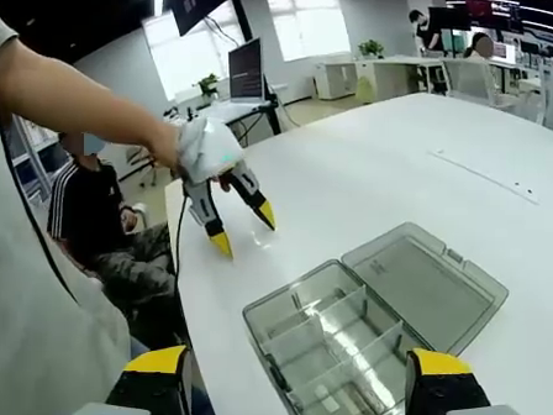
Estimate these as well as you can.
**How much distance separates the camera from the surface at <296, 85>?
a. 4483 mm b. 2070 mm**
a.

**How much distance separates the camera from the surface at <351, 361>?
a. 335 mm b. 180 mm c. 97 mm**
b.

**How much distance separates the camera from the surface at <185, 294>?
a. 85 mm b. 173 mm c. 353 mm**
c.

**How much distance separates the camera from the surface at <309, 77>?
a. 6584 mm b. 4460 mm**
b.

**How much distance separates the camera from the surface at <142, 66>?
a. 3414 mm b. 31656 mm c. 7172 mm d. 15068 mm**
a.

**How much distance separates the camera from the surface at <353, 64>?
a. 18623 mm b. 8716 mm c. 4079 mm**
c.

